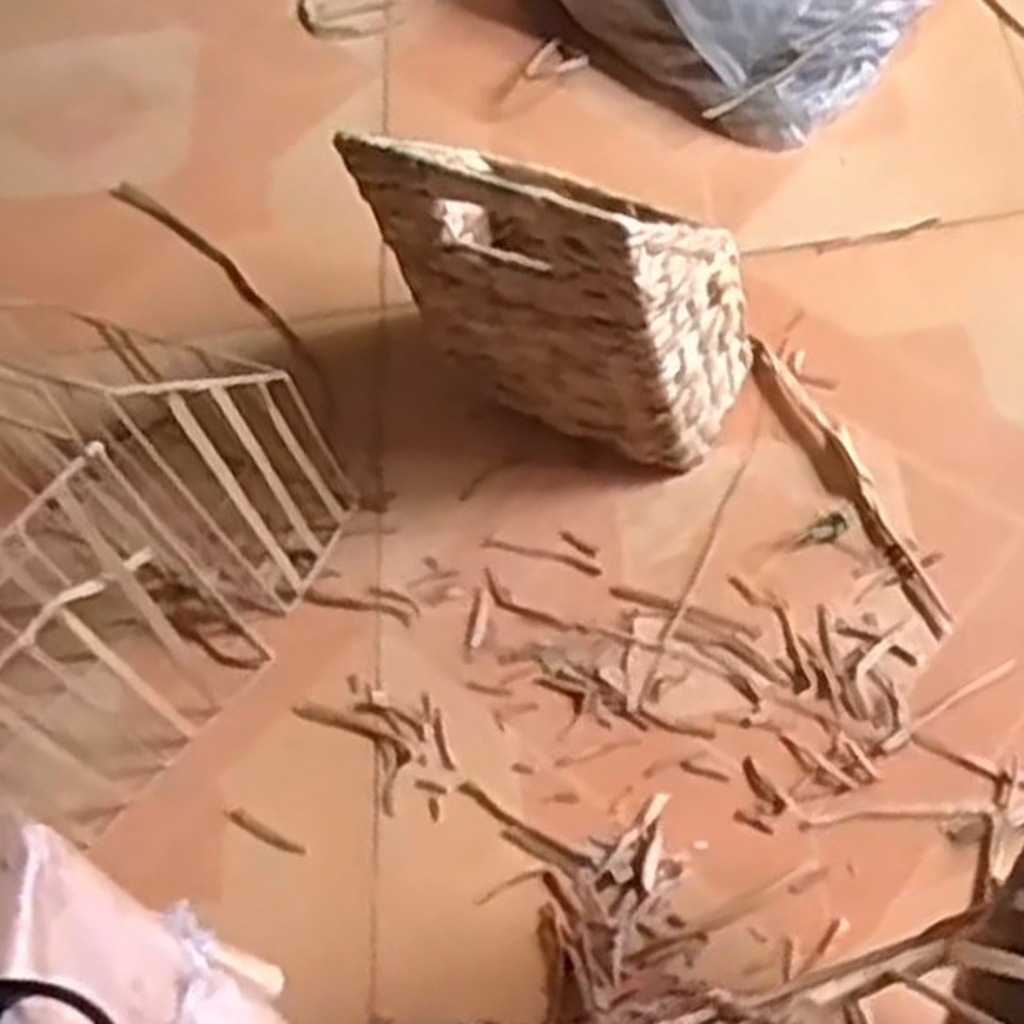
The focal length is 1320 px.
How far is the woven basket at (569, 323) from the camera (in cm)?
94.4
